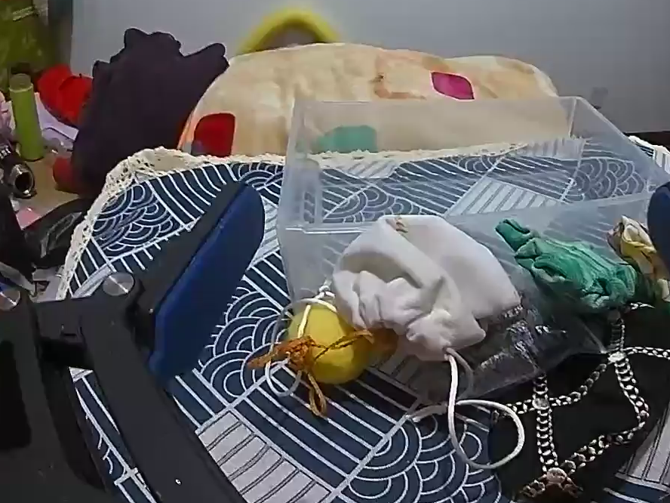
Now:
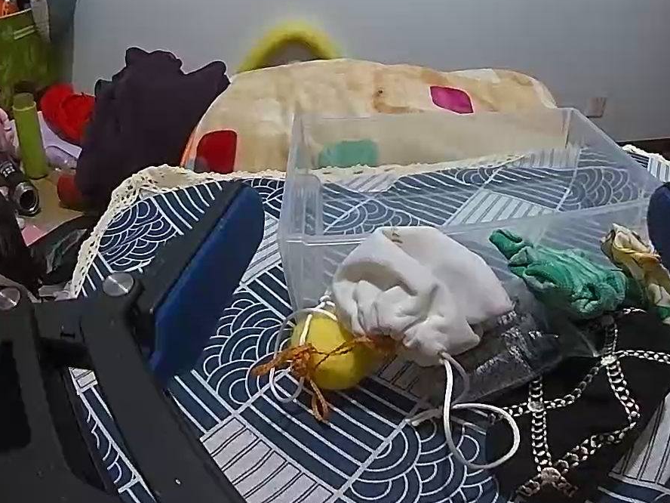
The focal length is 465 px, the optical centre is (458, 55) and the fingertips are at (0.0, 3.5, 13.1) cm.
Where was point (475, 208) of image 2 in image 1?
[478, 198]
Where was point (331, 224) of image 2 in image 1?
[331, 211]
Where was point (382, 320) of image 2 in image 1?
[384, 313]
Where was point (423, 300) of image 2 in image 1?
[428, 294]
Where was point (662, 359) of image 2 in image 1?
out of view
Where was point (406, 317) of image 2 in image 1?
[410, 311]
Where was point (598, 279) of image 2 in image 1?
[609, 273]
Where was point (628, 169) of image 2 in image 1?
[633, 160]
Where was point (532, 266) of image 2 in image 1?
[540, 259]
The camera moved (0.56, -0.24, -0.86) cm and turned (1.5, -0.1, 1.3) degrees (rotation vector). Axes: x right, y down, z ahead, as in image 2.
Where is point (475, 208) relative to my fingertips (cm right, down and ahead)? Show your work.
Same point in image 1: (478, 198)
Lens distortion: small
With the camera's turn undone = (478, 198) rotated by (-1.5, 0.1, -1.3) degrees = (482, 211)
Parallax in x = 482 - 475 = 7 px, too small to triangulate
Depth by eye ≈ 38.1 cm
Right of the camera ≈ 1.5 cm
Down from the camera ≈ 13.1 cm
Offset = (right, down, depth) - fingertips = (1.5, 13.1, 38.1) - (0.0, 3.5, 13.1) = (1.5, 9.6, 25.0) cm
Between the fingers? no
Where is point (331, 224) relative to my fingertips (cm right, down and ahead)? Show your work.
Same point in image 1: (331, 211)
Lens distortion: too large to triangulate
Depth by eye ≈ 34.3 cm
Right of the camera ≈ -10.1 cm
Down from the camera ≈ 13.5 cm
Offset = (right, down, depth) - fingertips = (-10.1, 13.5, 34.3) - (0.0, 3.5, 13.1) = (-10.1, 10.0, 21.2) cm
Between the fingers? no
